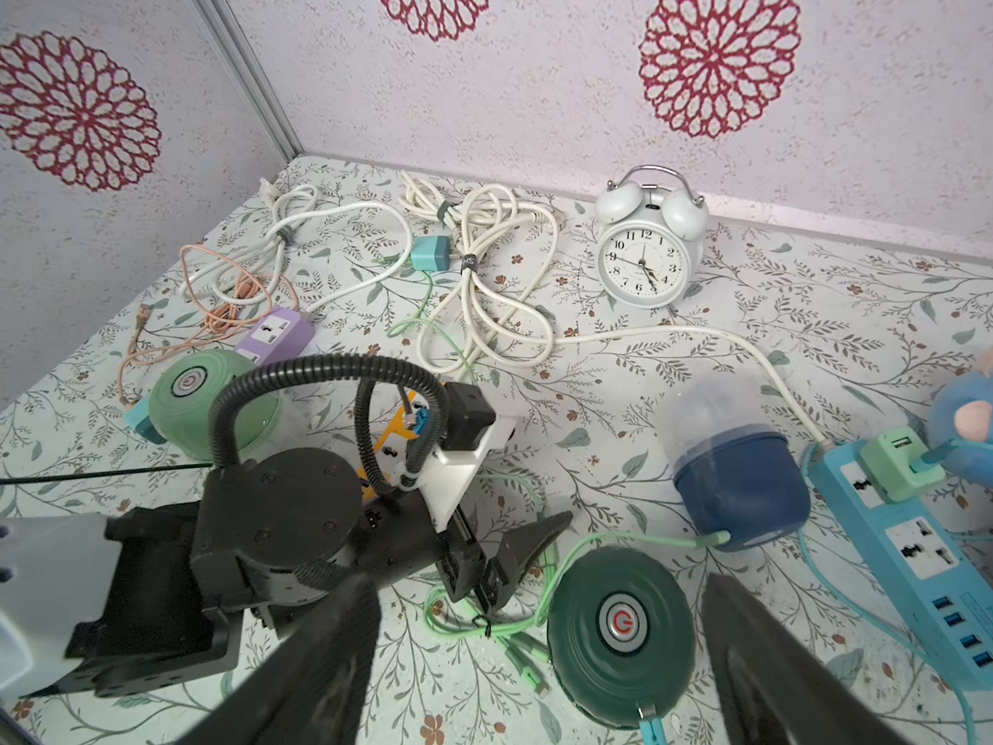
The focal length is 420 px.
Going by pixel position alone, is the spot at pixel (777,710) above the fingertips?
no
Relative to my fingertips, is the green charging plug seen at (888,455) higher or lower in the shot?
higher
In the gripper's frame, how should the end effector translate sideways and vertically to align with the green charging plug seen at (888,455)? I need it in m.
right: 0.253 m, then down: 0.105 m
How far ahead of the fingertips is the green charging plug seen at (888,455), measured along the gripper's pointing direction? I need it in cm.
18.5 cm
